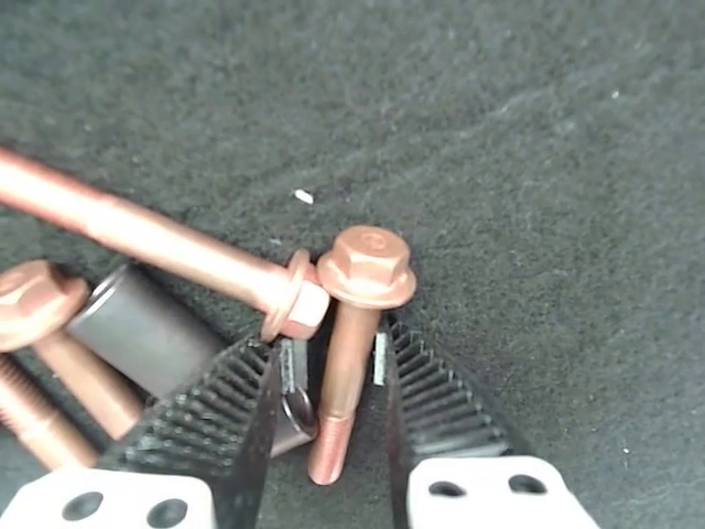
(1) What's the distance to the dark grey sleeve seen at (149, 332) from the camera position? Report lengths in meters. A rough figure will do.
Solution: 0.13 meters
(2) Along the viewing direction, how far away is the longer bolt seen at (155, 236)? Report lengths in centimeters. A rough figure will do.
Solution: 12 centimeters
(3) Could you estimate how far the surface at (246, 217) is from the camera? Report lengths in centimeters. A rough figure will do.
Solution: 13 centimeters
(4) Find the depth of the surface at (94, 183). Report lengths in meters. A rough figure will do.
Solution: 0.13 meters
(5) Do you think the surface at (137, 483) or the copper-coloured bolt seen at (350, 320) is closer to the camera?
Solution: the surface at (137, 483)
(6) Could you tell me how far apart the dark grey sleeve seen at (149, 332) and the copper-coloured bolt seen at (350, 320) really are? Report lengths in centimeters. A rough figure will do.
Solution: 5 centimeters
